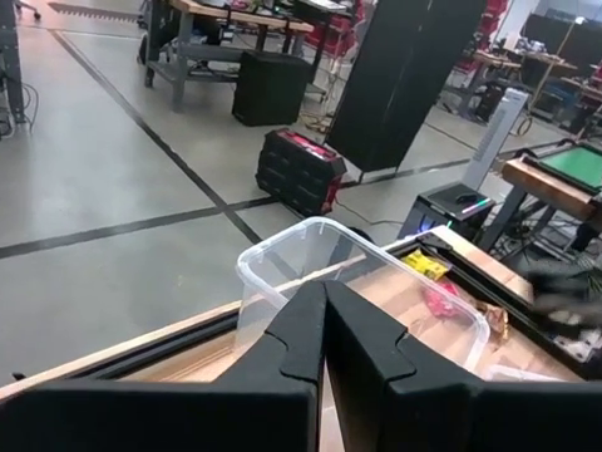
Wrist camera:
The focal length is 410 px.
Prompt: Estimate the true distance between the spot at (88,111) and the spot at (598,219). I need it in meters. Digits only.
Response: 3.42

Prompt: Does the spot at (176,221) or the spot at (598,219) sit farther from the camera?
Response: spot at (176,221)

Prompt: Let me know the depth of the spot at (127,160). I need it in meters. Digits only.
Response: 2.74

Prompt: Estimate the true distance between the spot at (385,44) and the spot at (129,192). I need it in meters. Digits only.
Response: 1.99

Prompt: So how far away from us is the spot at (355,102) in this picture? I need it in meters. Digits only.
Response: 3.14

